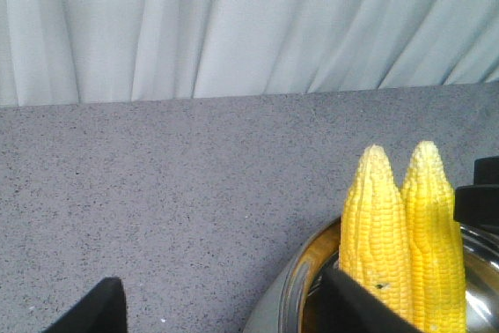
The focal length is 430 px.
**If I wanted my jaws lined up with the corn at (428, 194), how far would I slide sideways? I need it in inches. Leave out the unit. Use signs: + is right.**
5.4

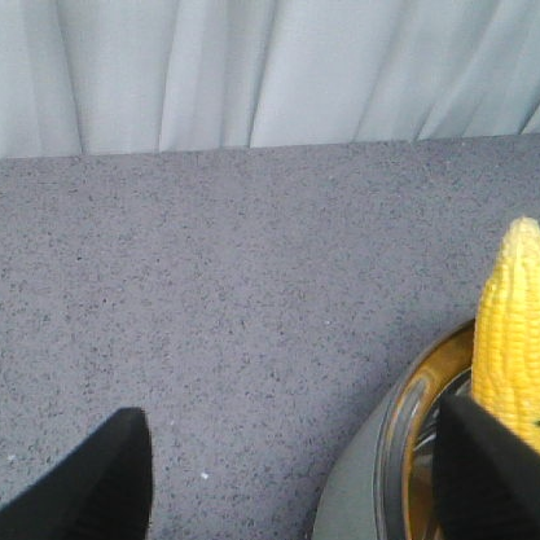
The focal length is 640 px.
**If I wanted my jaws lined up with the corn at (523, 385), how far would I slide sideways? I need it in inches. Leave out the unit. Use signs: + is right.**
4.0

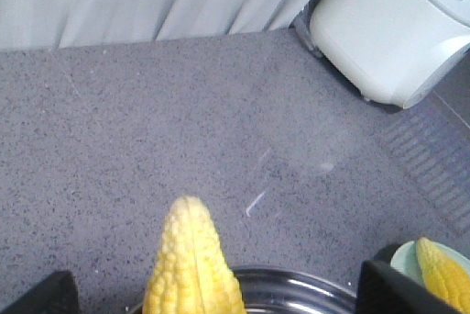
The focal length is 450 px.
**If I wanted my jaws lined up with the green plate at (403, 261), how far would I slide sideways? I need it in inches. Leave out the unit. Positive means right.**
7.7

